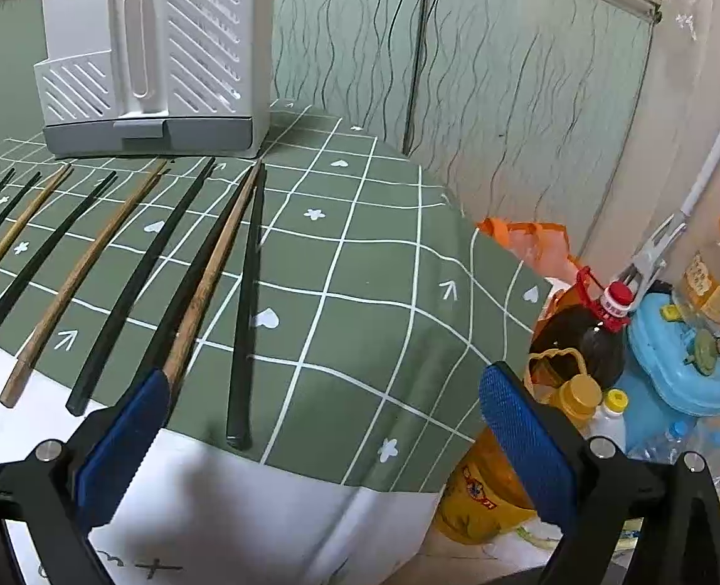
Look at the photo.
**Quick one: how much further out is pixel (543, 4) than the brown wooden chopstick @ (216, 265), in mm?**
252 millimeters.

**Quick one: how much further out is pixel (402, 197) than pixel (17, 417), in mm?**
175 millimeters.

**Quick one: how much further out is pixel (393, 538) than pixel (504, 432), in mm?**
124 millimeters.

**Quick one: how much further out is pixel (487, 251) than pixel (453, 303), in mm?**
49 millimeters.

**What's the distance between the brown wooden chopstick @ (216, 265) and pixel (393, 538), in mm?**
211 millimeters.

